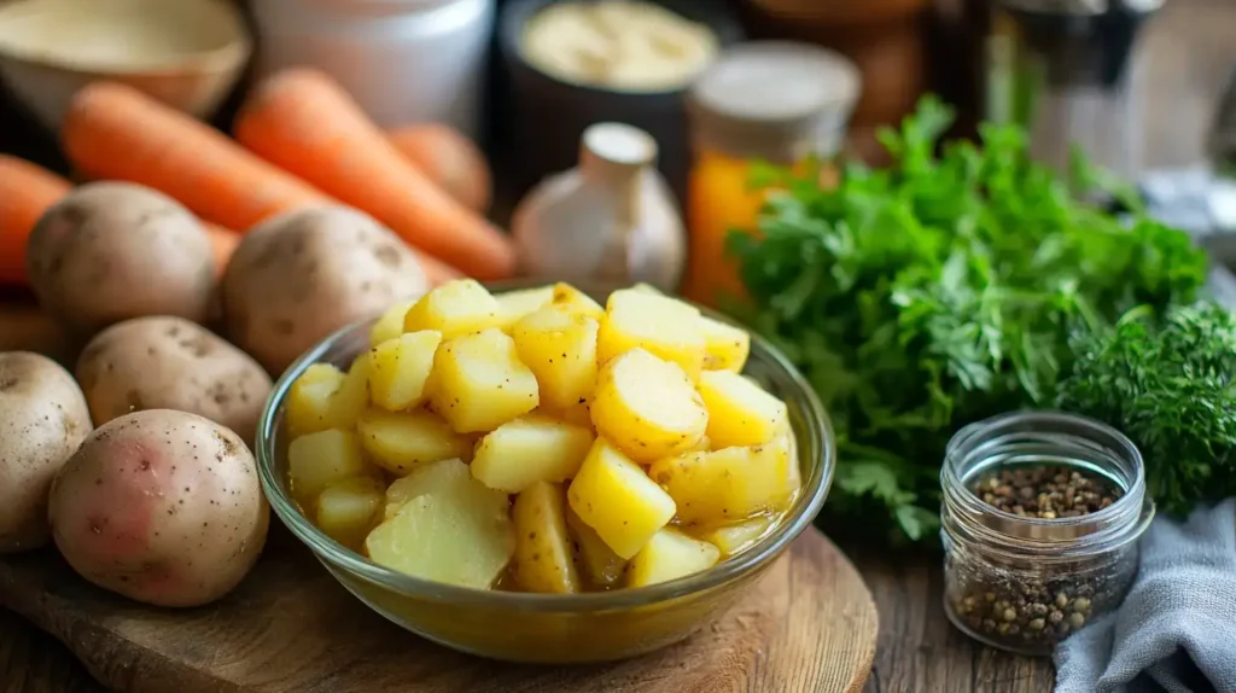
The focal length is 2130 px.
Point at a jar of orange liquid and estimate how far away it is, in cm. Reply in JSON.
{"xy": [752, 132], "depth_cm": 85.2}
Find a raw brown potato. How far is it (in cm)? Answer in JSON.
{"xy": [159, 508], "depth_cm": 65.4}
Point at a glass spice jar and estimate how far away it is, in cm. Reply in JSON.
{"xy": [1039, 525], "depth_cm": 66.8}
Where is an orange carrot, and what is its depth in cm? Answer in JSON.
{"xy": [366, 169], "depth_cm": 87.0}
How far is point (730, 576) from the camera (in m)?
0.641
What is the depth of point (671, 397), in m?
0.648
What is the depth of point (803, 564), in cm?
71.3
